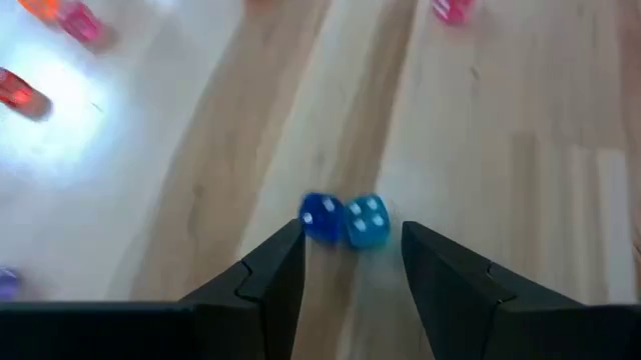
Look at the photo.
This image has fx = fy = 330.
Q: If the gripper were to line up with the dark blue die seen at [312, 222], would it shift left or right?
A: Left, as far as I can tell.
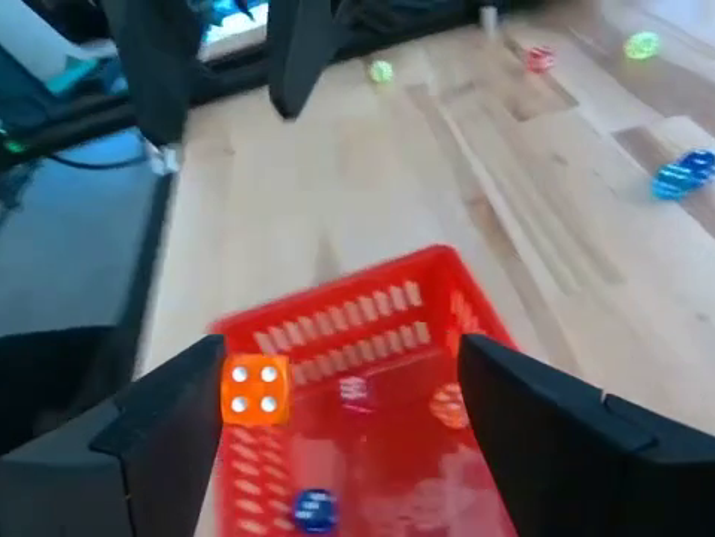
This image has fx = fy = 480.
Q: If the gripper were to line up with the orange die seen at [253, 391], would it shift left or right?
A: Left, as far as I can tell.
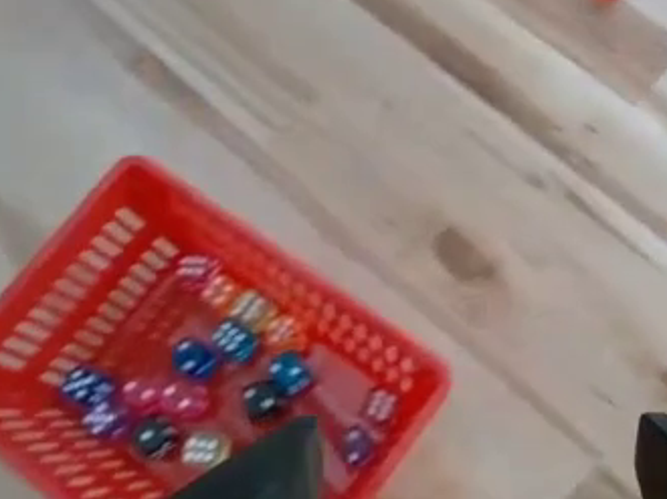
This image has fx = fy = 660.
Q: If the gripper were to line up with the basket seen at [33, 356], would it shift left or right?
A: Left, as far as I can tell.
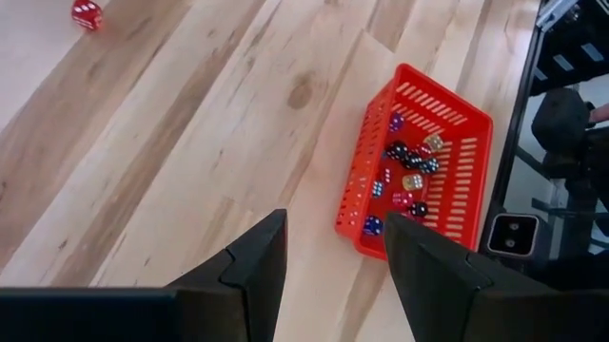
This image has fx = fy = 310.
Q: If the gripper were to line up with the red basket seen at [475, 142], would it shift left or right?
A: Right, as far as I can tell.
